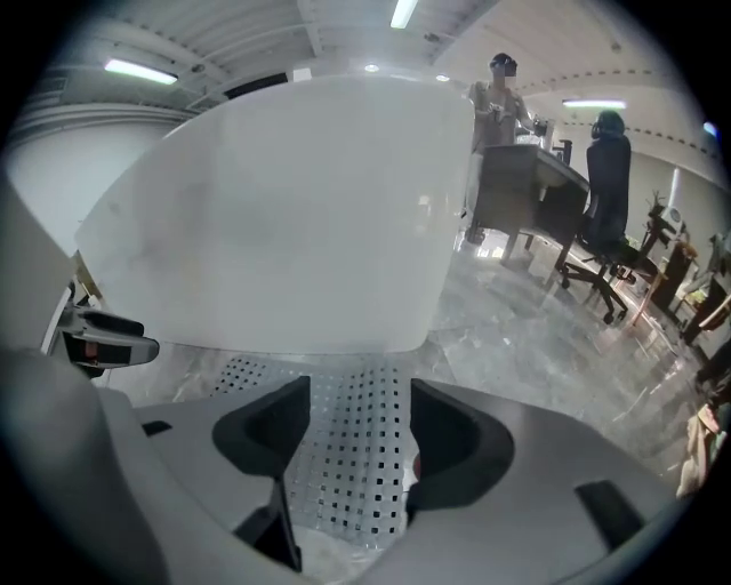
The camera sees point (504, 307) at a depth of 596 millimeters.
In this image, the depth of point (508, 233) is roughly 831 millimeters.
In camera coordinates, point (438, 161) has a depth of 220 millimeters.
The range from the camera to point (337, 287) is 340 millimeters.
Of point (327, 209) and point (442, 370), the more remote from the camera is point (442, 370).
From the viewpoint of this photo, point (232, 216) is 249 millimeters away.
